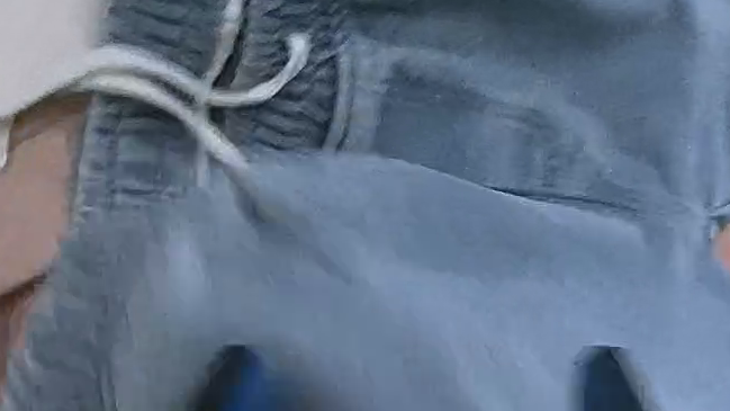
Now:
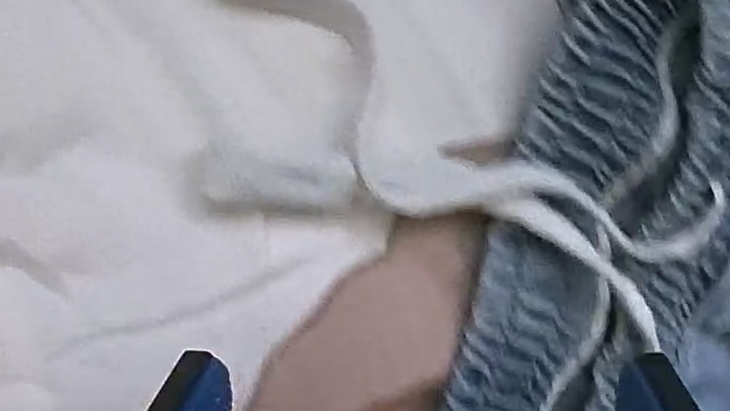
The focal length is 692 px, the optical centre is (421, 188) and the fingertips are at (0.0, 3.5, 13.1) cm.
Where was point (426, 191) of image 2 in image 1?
[11, 101]
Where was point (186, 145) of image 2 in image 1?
out of view
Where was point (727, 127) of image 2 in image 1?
out of view
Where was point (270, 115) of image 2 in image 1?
out of view
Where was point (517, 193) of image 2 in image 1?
[87, 76]
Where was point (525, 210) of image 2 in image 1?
[99, 95]
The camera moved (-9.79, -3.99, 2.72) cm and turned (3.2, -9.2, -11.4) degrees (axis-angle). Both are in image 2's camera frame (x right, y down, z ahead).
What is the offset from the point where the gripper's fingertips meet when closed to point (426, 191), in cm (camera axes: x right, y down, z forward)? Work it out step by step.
In image 1: (11, 101)
Lens distortion: too large to triangulate
Depth by eye ≈ 20.2 cm
Right of the camera = (x - centre x) * depth / focal length = (426 - 421) * 20.2 / 692 = 0.1 cm
Down from the camera = (y - centre y) * depth / focal length = (191 - 188) * 20.2 / 692 = 0.1 cm
From the fingertips = (right, down, depth) - fingertips = (0.1, 0.1, 20.2) - (0.0, 3.5, 13.1) = (0.1, -3.4, 7.1) cm
Is that point where the fingertips would close? no
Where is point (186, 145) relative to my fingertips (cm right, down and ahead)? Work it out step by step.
In image 1: out of view, so can't triangulate
Depth by eye ≈ 18.4 cm
Right of the camera ≈ -6.5 cm
Down from the camera ≈ -1.2 cm
From the fingertips = (right, down, depth) - fingertips = (-6.5, -1.2, 18.4) - (0.0, 3.5, 13.1) = (-6.5, -4.7, 5.3) cm
Is that point where the fingertips would close? no
